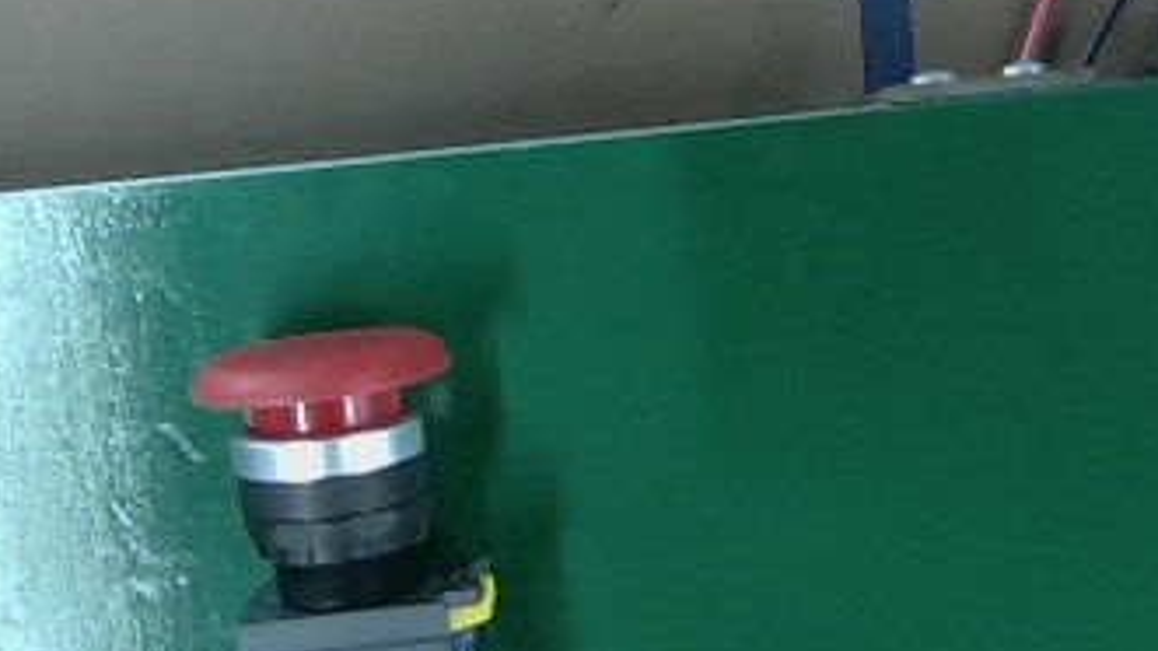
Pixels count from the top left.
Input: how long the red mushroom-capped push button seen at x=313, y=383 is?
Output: 3.9 cm
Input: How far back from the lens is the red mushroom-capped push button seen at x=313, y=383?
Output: 24.8 cm
